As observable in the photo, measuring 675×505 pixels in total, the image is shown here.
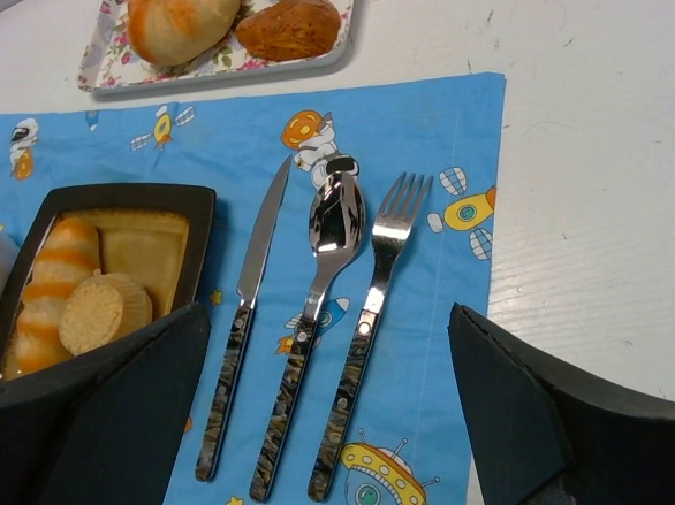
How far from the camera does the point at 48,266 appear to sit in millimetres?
351

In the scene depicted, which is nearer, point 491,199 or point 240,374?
point 491,199

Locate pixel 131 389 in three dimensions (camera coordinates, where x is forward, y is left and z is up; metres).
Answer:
(0.095, 0.044, -0.029)

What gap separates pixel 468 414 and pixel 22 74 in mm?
630

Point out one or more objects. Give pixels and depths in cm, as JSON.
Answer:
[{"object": "roll", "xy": [50, 283], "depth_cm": 34.5}, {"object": "round bread", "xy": [103, 311], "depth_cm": 31.2}, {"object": "knife", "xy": [245, 311], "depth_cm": 31.4}]

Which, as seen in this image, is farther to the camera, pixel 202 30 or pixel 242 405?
pixel 202 30

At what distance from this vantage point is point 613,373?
8.91 inches

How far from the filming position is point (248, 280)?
0.33 meters

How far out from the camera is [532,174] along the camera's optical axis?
0.903ft

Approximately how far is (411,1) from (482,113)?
4.84 inches

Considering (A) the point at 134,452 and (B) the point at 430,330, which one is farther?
(B) the point at 430,330

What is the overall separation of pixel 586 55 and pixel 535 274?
0.15 metres

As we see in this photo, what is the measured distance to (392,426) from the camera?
25.8 centimetres

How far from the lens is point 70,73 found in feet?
1.64

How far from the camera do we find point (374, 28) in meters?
0.36

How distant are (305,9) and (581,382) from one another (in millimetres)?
356

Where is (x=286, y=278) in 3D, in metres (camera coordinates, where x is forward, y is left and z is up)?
(0.315, 0.036, -0.019)

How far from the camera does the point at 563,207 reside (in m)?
0.26
